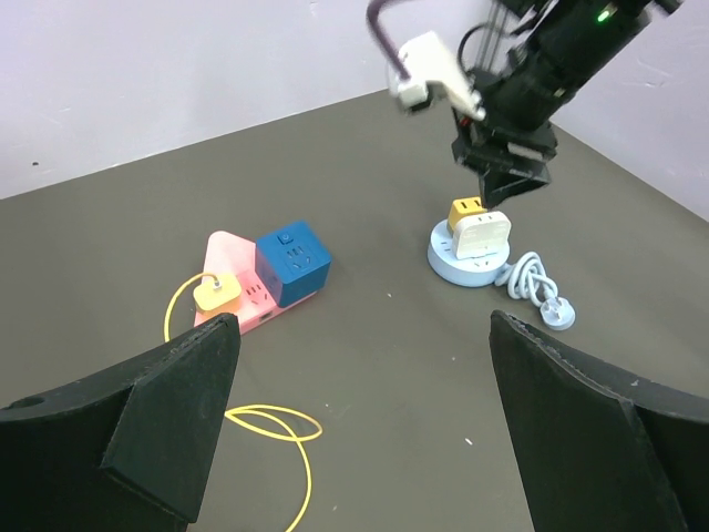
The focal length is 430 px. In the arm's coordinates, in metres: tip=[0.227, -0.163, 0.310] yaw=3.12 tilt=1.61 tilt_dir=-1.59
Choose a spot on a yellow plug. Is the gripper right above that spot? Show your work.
Yellow plug: pixel (213, 294)
Where the gripper would land: (338, 519)
Error right in the picture ~ -0.129 m
Error up in the picture ~ 0.170 m
Picture right, in the arm's axes = (cos(yaw), sin(yaw)) = (cos(3.12), sin(3.12)) = (-1.000, 0.022)
Picture up, in the arm's axes = (-sin(yaw), cos(yaw)) = (-0.022, -1.000)
Move = error right * picture right + error up * picture up = -0.129 * (-1.000, 0.022) + 0.170 * (-0.022, -1.000) = (0.125, -0.173) m
New position = tip + move = (0.227, -0.163) + (0.125, -0.173) = (0.352, -0.336) m
Length of the move = sqrt(0.125**2 + (-0.173)**2) = 0.213 m
Lined up (within 0.02 m)? 0.213 >= 0.02, so no
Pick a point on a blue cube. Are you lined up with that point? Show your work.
Blue cube: pixel (294, 261)
Where the gripper would land: (338, 519)
Error right in the picture ~ -0.056 m
Error up in the picture ~ 0.209 m
Picture right, in the arm's axes = (cos(yaw), sin(yaw)) = (cos(3.12), sin(3.12)) = (-1.000, 0.022)
Picture up, in the arm's axes = (-sin(yaw), cos(yaw)) = (-0.022, -1.000)
Move = error right * picture right + error up * picture up = -0.056 * (-1.000, 0.022) + 0.209 * (-0.022, -1.000) = (0.051, -0.210) m
New position = tip + move = (0.227, -0.163) + (0.051, -0.210) = (0.278, -0.373) m
Length of the move = sqrt(0.051**2 + (-0.210)**2) = 0.216 m
Lined up (within 0.02 m)? 0.216 >= 0.02, so no
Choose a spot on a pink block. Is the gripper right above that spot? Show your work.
Pink block: pixel (229, 252)
Where the gripper would land: (338, 519)
Error right in the picture ~ -0.134 m
Error up in the picture ~ 0.252 m
Picture right, in the arm's axes = (cos(yaw), sin(yaw)) = (cos(3.12), sin(3.12)) = (-1.000, 0.022)
Picture up, in the arm's axes = (-sin(yaw), cos(yaw)) = (-0.022, -1.000)
Move = error right * picture right + error up * picture up = -0.134 * (-1.000, 0.022) + 0.252 * (-0.022, -1.000) = (0.128, -0.255) m
New position = tip + move = (0.227, -0.163) + (0.128, -0.255) = (0.355, -0.418) m
Length of the move = sqrt(0.128**2 + (-0.255)**2) = 0.285 m
Lined up (within 0.02 m)? 0.285 >= 0.02, so no
